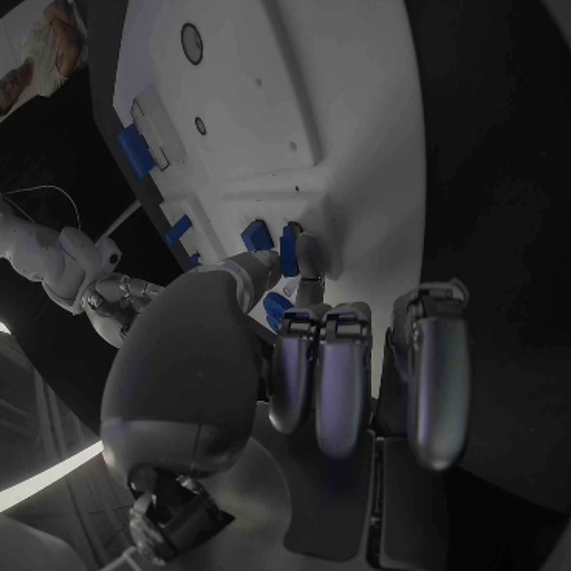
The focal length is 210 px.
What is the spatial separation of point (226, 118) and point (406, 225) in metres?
0.12

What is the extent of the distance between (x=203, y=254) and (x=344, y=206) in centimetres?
26.0

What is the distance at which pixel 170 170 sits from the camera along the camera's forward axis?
0.24 metres

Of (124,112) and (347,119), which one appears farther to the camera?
(124,112)

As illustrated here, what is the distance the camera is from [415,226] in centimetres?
9.3

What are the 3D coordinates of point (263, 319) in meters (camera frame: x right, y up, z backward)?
(-0.036, -0.046, -0.356)

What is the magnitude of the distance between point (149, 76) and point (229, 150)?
12.8 cm

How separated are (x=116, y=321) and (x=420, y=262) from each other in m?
0.41

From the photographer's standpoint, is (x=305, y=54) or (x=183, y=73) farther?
(x=183, y=73)

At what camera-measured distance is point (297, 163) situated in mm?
106

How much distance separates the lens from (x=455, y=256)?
91 millimetres

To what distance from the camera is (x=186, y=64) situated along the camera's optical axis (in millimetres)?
101

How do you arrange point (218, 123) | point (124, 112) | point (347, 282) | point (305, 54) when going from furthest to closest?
point (124, 112) > point (347, 282) > point (218, 123) > point (305, 54)

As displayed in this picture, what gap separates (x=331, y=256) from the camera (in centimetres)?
13.5

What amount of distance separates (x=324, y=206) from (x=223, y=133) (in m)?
0.08

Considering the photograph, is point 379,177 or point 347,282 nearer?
point 379,177

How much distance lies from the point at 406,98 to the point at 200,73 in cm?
11.7

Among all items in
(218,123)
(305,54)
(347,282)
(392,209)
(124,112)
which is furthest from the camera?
(124,112)

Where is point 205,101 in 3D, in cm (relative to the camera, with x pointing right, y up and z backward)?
(-5.2, 9.9, -11.5)

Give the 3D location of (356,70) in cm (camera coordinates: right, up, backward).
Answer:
(3.0, 6.9, -6.7)

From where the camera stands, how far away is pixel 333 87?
77 millimetres

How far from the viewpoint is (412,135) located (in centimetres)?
6.9

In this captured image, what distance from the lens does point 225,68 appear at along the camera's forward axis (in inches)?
3.54
